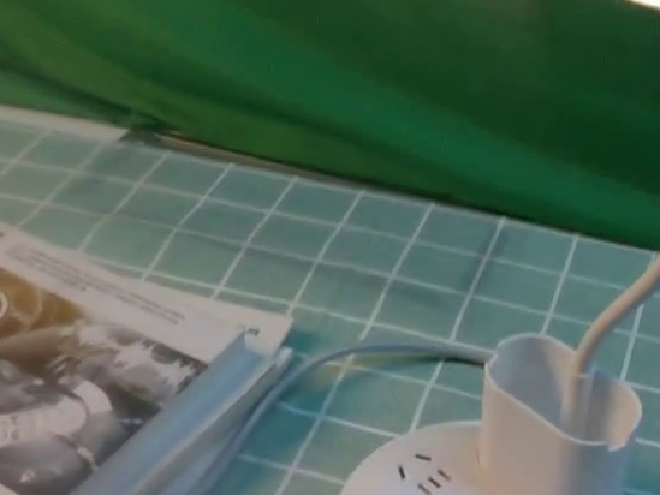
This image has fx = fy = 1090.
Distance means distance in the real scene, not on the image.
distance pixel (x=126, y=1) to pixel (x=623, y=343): 40.1 cm
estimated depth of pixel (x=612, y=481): 44.1 cm
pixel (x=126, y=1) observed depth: 75.0 cm
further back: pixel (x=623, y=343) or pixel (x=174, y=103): pixel (x=174, y=103)
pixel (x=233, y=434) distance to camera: 53.5 cm
